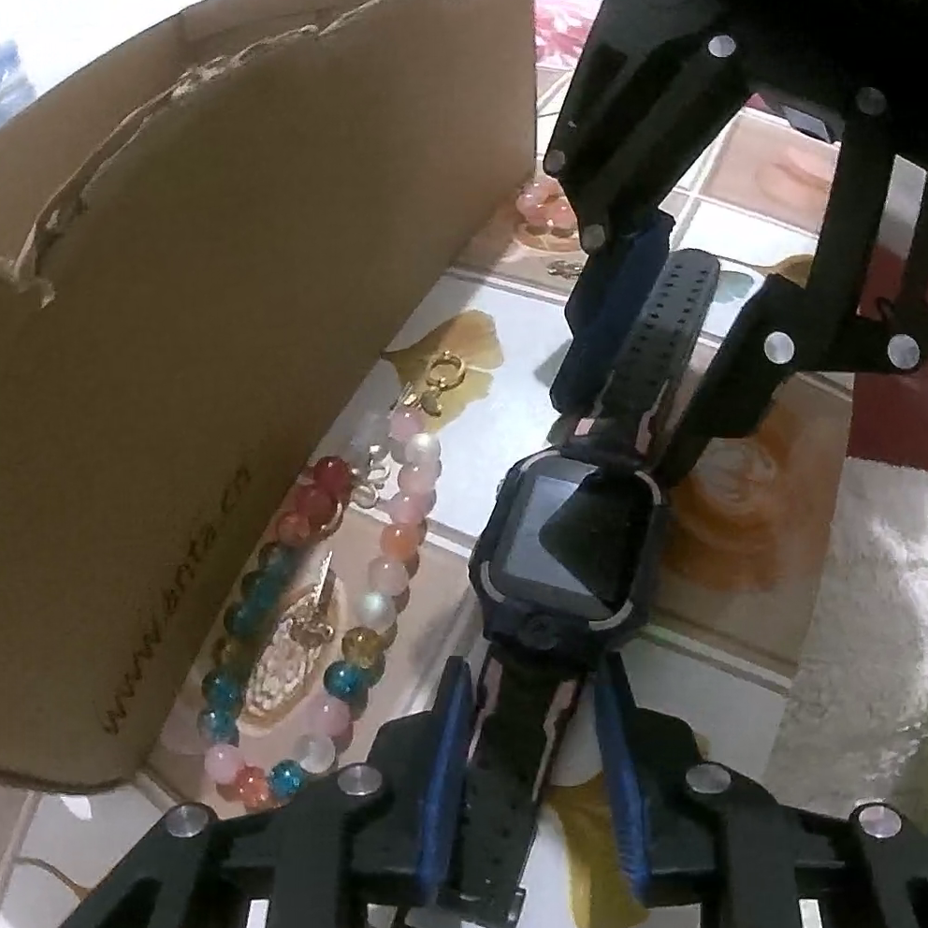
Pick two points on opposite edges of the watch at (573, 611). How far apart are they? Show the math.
True size: about 3.6 cm
Edges: (475, 591), (641, 626)
Apparent size = sqrt((641 - 475)^2 + (626 - 591)^2) = 170 px
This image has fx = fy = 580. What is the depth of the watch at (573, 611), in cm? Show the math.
Depth = focal length * true size / apparent size = 580 * 3.6 / 170 = 12.3 cm
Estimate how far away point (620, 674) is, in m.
0.11
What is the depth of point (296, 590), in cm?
14.0
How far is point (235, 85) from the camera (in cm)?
6.5
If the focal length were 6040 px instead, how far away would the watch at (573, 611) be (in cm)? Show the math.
Depth = focal length * true size / apparent size = 6040 * 3.6 / 170 = 127.9 cm
